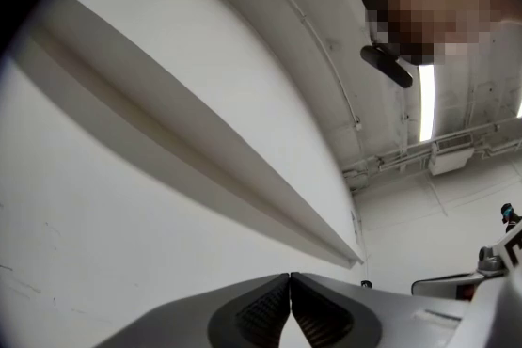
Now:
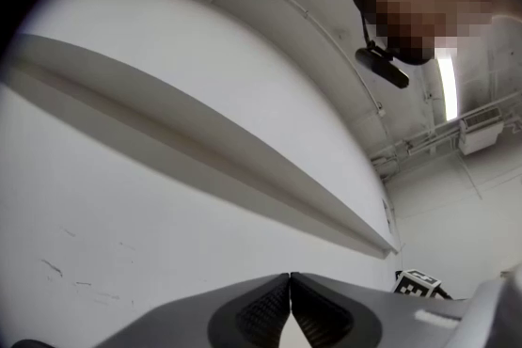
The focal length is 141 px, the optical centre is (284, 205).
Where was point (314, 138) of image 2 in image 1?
[287, 137]
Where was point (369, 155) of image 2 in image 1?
[341, 167]
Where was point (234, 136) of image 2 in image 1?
[193, 114]
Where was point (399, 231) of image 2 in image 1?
[365, 243]
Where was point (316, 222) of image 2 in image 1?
[282, 227]
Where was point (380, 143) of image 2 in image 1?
[353, 157]
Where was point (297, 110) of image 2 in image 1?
[274, 106]
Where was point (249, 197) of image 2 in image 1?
[203, 191]
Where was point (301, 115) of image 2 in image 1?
[277, 111]
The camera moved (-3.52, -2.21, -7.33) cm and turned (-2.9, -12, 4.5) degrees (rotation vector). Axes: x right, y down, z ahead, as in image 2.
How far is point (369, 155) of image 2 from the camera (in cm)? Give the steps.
Same point in image 1: (341, 167)
Lens distortion: too large to triangulate
Estimated depth ≈ 225.4 cm
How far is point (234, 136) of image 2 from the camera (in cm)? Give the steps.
Same point in image 1: (193, 114)
Lens distortion: too large to triangulate
Estimated depth ≈ 39.3 cm
